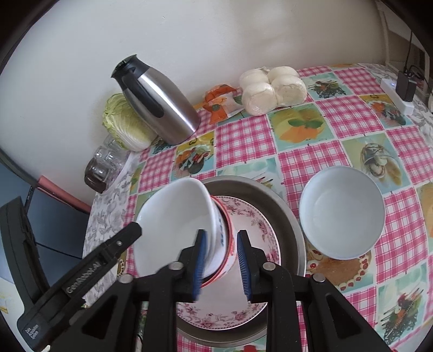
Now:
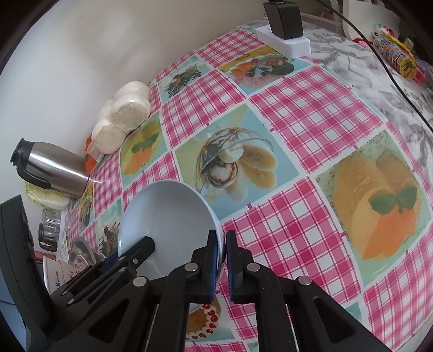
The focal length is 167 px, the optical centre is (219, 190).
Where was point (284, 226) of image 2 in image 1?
[405, 208]
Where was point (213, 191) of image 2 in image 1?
[373, 178]
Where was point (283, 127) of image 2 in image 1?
[403, 157]
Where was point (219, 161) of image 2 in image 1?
[375, 161]
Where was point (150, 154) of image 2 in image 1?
[316, 134]
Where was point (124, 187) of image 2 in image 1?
[281, 150]
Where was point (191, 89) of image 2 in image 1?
[342, 102]
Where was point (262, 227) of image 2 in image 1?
[396, 206]
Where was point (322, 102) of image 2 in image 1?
[418, 151]
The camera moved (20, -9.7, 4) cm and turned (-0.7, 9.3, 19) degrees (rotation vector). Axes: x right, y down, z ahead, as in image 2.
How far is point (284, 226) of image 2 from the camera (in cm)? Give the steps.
In image 1: (405, 208)
Lens distortion: too large to triangulate
Estimated depth ≈ 13.4 cm
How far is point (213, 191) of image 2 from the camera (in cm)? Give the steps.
In image 1: (373, 178)
Lens distortion: too large to triangulate
Estimated depth ≈ 17.5 cm
